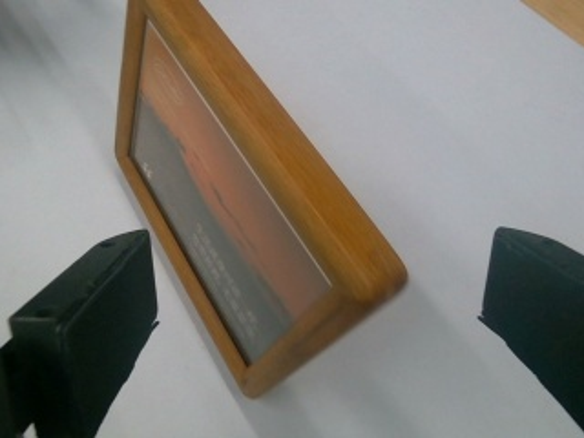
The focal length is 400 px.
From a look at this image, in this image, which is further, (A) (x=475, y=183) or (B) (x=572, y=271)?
(A) (x=475, y=183)

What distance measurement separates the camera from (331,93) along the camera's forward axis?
28.8cm

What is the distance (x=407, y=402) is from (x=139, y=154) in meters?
0.200

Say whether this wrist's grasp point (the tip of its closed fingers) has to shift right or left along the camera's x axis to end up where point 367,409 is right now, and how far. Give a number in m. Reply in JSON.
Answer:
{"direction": "right", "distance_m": 0.033}

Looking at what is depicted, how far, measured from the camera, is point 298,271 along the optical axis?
138 mm

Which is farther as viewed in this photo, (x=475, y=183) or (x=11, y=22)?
(x=11, y=22)

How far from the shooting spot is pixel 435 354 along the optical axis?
0.219m

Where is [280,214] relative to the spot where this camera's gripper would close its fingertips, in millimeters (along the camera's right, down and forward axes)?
(-11, -8, 24)

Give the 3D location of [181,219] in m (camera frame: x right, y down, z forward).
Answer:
(-0.057, 0.000, 0.204)

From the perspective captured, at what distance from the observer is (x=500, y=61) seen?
30.7 cm

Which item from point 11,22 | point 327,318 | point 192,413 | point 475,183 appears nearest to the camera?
point 327,318

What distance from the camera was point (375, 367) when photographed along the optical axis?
21.5 centimetres

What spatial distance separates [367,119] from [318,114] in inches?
1.37

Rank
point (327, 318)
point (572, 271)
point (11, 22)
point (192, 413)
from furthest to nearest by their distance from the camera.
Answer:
point (11, 22) > point (192, 413) > point (327, 318) > point (572, 271)

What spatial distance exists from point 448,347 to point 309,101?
0.184m

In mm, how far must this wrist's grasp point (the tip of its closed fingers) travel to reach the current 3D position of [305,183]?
23

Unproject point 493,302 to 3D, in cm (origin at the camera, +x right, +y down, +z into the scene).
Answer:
(4.5, 1.9, 9.0)

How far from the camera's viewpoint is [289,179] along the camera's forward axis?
0.418ft

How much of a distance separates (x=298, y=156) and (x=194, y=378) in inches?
5.63

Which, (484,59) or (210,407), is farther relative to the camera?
(484,59)

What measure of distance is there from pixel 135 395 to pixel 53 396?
0.165 metres

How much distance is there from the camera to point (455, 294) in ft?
0.764

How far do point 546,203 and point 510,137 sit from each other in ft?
0.171

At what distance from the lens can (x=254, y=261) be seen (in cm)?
16.0

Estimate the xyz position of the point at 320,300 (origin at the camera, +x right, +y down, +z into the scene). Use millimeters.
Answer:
(9, 27, 132)

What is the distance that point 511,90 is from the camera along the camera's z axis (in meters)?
0.296

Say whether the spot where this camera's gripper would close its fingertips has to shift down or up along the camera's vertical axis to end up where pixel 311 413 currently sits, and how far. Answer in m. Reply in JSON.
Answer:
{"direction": "down", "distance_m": 0.095}
